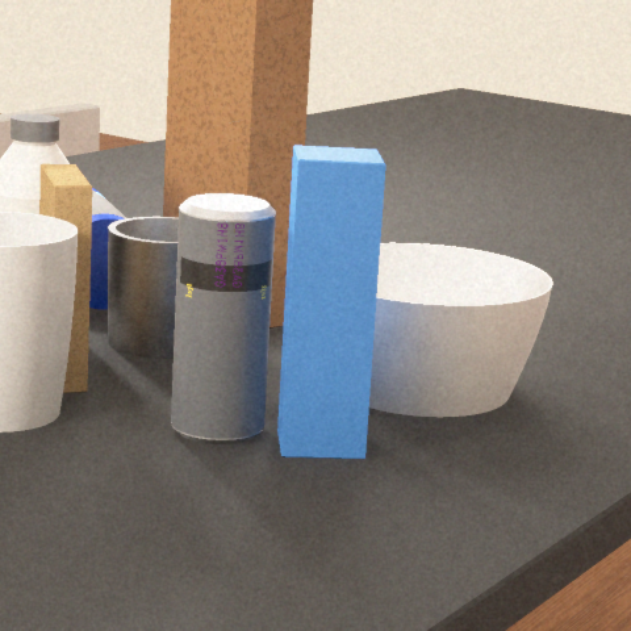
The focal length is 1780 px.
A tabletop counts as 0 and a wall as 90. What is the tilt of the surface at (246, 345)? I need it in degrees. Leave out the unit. 90
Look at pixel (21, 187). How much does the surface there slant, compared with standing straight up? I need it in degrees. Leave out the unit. 34
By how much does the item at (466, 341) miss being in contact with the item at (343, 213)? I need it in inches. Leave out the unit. 1.0
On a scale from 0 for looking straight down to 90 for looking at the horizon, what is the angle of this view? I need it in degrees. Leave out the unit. 74
